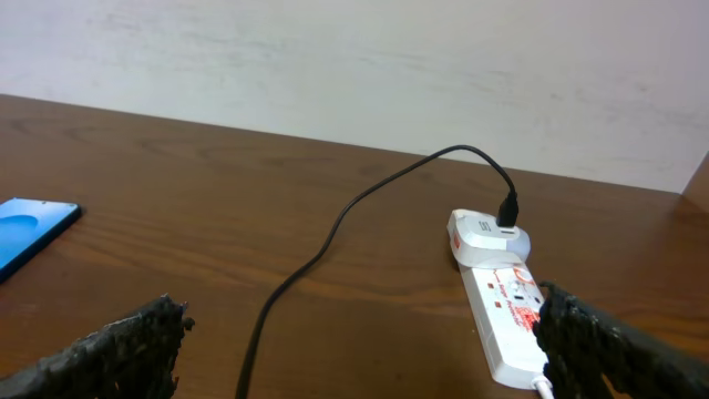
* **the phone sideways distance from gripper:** 31 centimetres left
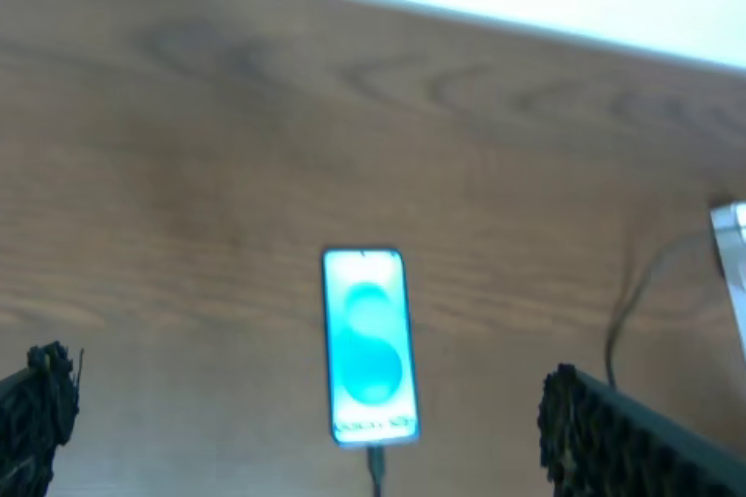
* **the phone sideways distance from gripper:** 5 centimetres right
